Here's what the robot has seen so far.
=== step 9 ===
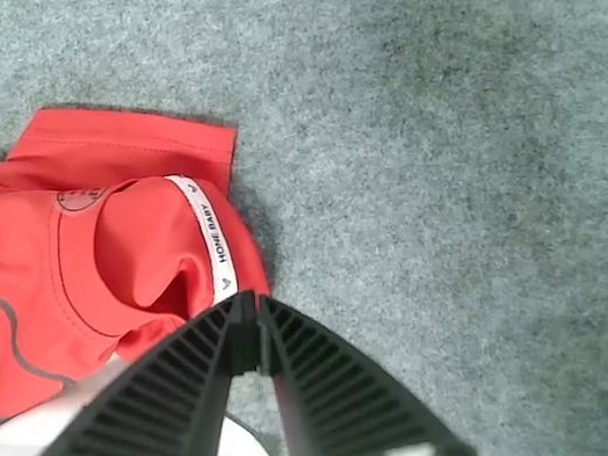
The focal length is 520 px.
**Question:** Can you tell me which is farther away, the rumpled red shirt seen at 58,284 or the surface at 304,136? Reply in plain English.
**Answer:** The surface at 304,136 is more distant.

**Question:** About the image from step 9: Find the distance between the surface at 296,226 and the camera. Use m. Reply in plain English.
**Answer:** That's 0.255 meters.

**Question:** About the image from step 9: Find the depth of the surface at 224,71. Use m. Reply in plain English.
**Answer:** Roughly 0.251 meters from the viewpoint.

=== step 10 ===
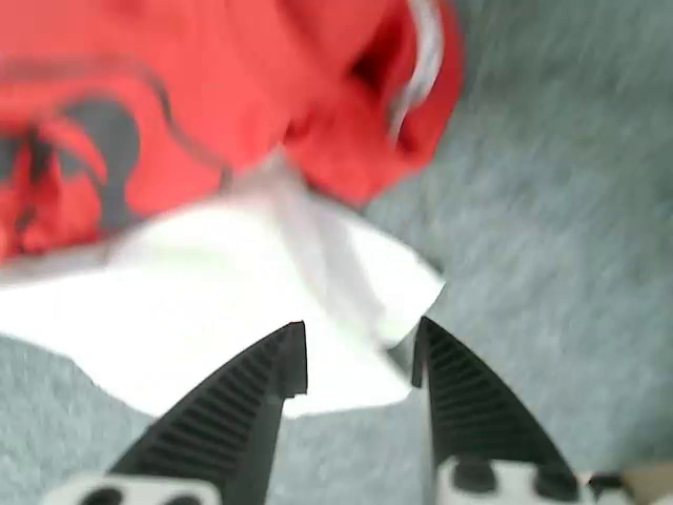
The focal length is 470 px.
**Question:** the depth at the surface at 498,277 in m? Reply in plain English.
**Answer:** Its depth is about 0.220 meters.

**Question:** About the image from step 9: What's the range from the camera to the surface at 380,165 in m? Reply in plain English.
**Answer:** Looks like 0.248 meters.

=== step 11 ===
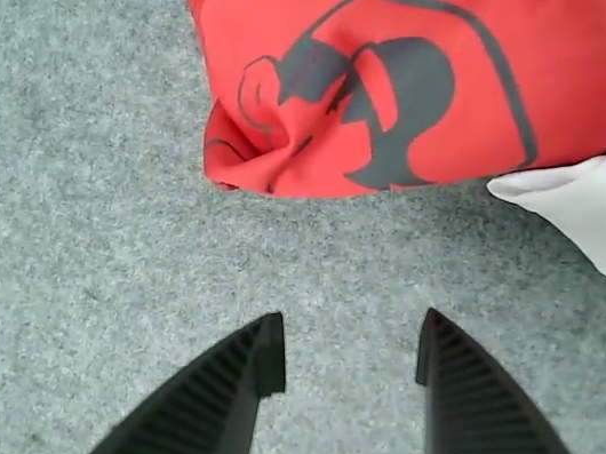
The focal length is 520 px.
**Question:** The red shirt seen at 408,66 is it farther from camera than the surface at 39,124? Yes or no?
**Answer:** no

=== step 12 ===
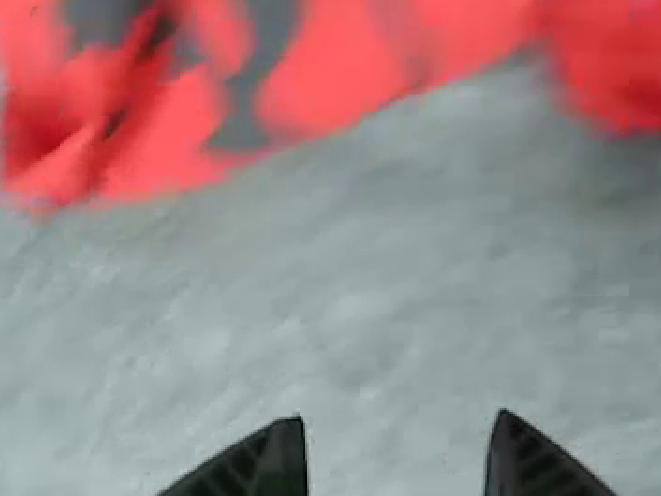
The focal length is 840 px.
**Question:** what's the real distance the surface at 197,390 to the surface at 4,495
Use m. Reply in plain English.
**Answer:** approx 0.078 meters

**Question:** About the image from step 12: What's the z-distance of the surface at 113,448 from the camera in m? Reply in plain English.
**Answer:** 0.272 meters.

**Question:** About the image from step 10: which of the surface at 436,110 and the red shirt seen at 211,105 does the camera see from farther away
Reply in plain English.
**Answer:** The surface at 436,110 is more distant.

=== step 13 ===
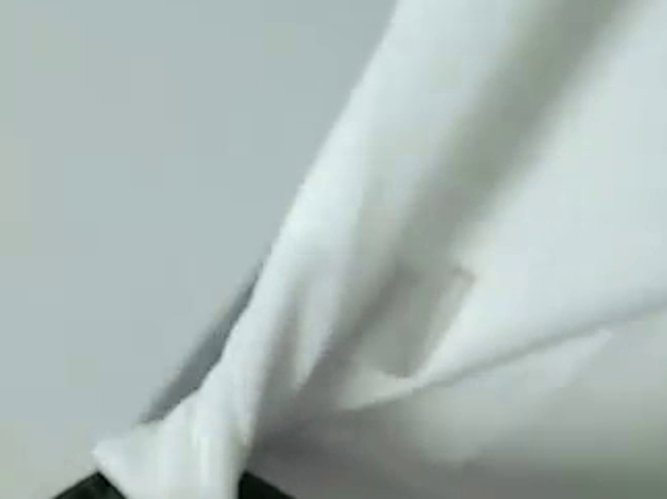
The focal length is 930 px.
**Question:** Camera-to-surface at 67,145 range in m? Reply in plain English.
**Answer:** Depth: 0.507 meters.

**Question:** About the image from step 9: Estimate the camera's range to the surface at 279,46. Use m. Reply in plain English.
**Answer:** The depth is 0.248 meters.

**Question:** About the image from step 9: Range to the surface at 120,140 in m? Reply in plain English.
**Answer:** I'd say 0.252 meters.

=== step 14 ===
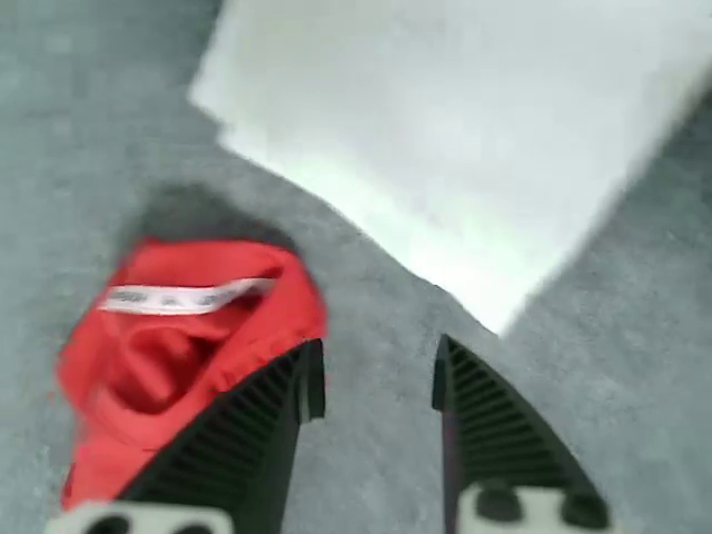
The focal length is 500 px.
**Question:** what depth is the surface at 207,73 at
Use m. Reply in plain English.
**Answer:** The camera is 0.204 meters from the surface at 207,73.

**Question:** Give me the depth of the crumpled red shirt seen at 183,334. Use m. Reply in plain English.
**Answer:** Approximately 0.196 meters.

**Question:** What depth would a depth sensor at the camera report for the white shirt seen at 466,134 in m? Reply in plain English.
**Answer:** That's 0.195 meters.

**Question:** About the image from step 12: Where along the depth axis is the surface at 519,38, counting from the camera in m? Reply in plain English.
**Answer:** Maybe 0.197 meters.

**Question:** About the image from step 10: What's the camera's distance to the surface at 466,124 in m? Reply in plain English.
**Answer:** The camera is 0.204 meters from the surface at 466,124.

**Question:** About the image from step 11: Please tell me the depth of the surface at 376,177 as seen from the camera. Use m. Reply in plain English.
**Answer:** 0.189 meters, roughly.

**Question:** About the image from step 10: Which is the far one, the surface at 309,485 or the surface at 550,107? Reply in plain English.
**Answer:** The farther one is the surface at 309,485.

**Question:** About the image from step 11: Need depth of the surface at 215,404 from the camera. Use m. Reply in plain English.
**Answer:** Approximately 0.097 meters.

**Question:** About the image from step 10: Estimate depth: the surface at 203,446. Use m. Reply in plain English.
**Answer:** Looks like 0.086 meters.

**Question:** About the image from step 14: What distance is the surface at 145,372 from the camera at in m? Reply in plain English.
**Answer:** Around 0.194 meters.

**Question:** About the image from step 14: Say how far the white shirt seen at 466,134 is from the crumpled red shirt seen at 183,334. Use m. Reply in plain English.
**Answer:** That's roughly 0.135 meters.

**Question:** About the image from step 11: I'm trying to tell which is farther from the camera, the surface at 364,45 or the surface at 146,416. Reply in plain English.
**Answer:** The surface at 364,45, by depth.

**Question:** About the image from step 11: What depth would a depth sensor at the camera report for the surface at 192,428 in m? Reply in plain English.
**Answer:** That's 0.091 meters.

